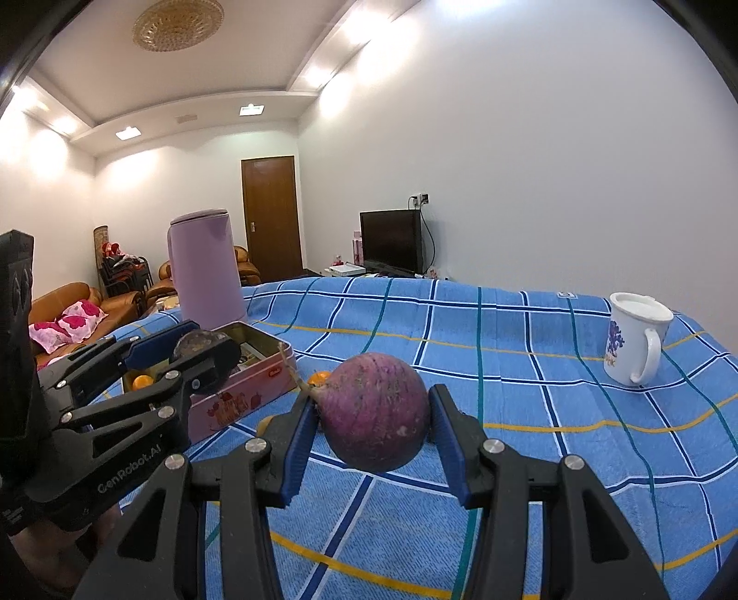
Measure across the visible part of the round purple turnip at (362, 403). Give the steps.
Real size ≈ 4.2 cm
Endpoints: (322, 425), (417, 374)
Size in the image = √((417 - 322)² + (425 - 374)²) = 108 px
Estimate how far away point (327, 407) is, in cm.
10.1
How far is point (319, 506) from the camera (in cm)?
15.9
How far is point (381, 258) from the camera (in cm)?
225.4
